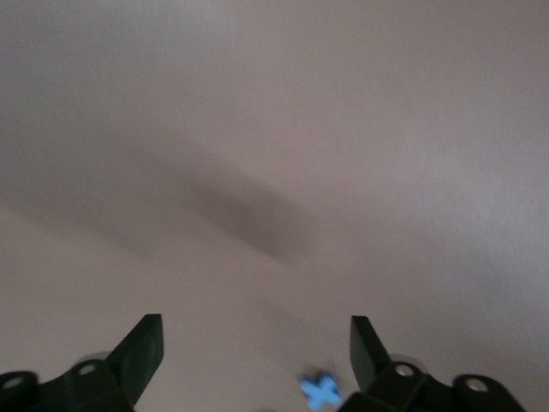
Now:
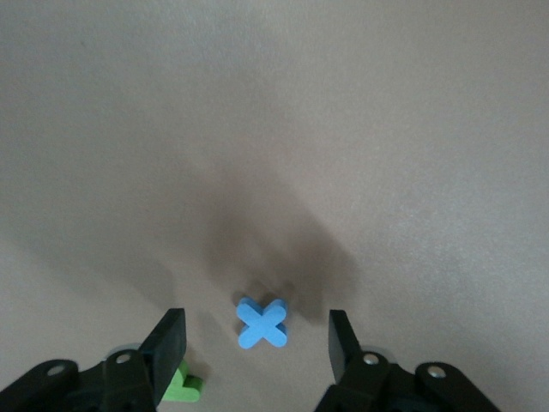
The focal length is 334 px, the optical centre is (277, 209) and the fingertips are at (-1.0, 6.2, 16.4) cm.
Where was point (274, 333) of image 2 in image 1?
[331, 396]
